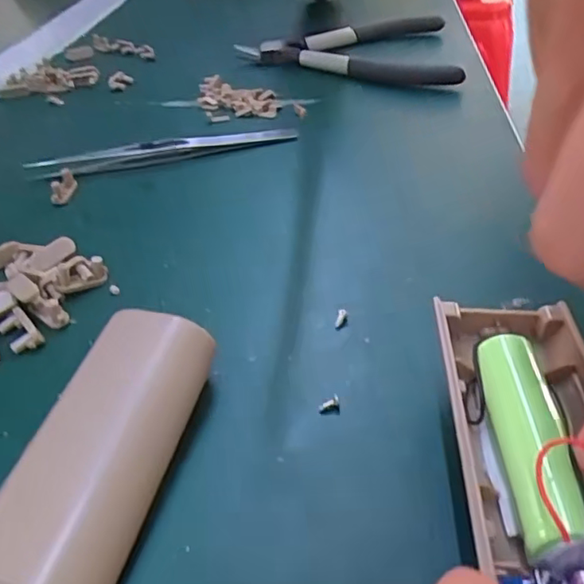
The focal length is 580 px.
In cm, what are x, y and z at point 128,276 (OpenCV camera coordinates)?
(-6.0, -0.6, 21.3)

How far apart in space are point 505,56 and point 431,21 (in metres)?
1.214

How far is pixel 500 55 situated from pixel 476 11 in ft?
0.400

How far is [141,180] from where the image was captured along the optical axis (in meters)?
0.271

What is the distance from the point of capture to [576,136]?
0.100m

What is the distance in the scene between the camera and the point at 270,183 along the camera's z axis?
26.3 centimetres

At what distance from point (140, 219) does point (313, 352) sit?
0.108 m

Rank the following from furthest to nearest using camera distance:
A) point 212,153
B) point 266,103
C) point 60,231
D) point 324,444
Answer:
point 266,103
point 212,153
point 60,231
point 324,444

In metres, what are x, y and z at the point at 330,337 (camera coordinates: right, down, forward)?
(0.012, 0.015, 0.188)

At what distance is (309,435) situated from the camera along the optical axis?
158 mm

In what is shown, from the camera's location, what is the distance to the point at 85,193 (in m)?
0.265

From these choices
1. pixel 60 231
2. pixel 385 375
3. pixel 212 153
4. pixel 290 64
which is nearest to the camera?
pixel 385 375

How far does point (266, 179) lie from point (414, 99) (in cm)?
12.7

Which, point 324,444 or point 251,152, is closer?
point 324,444

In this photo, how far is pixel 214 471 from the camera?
0.150m

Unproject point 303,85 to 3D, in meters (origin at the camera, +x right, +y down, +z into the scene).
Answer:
(0.007, -0.127, 0.358)

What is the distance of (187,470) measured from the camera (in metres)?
0.150

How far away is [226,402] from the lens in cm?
16.8

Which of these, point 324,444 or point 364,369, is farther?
point 364,369

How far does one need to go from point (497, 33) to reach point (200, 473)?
58.79 inches

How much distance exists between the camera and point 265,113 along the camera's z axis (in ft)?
1.054

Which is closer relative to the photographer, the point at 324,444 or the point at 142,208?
the point at 324,444
